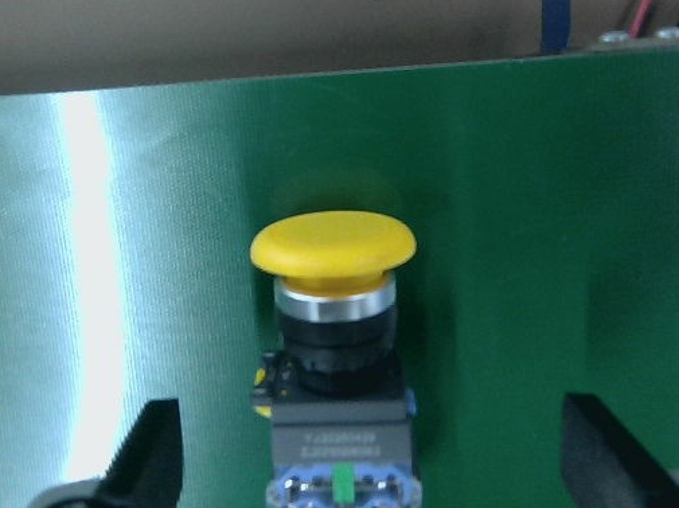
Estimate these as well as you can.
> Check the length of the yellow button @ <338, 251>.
4.0 centimeters
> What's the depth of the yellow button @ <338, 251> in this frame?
14.7 centimeters
